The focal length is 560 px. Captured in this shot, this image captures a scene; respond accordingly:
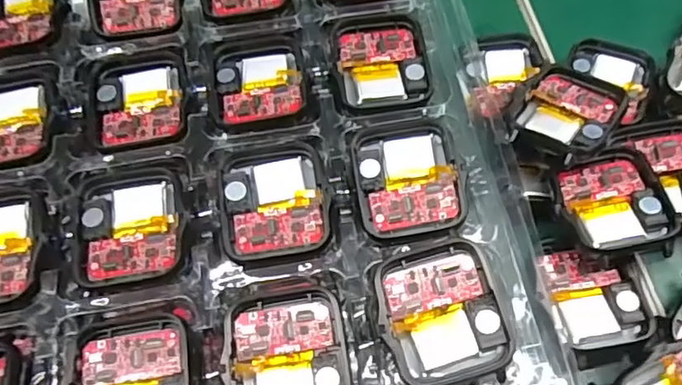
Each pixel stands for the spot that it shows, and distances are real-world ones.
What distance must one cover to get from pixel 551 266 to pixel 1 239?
0.624 ft

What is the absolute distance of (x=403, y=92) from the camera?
22.1cm

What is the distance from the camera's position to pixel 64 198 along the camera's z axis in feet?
0.675

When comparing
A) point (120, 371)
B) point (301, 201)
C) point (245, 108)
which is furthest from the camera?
point (245, 108)

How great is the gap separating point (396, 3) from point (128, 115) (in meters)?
0.116

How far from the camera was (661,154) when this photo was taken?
8.28 inches

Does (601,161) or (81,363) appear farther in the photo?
(601,161)

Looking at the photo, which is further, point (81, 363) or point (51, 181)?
point (51, 181)

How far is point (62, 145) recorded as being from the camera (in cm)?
21.7

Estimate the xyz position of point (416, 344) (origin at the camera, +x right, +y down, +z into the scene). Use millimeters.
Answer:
(24, 47, 168)

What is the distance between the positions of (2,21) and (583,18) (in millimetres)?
258

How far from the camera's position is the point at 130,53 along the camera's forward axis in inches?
9.45

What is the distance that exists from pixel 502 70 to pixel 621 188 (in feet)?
0.260

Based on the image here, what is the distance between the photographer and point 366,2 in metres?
0.240

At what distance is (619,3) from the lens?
27.0 cm

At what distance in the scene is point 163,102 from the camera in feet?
0.751

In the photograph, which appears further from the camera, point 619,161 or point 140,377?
point 619,161

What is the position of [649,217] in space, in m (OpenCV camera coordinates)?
(0.109, 0.009, 0.189)

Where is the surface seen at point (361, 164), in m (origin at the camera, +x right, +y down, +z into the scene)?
(0.008, -0.009, 0.200)

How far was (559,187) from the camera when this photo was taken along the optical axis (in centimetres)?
20.2

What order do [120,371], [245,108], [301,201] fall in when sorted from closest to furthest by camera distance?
[120,371]
[301,201]
[245,108]

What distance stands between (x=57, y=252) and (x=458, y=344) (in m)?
0.136

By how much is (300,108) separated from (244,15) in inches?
2.14
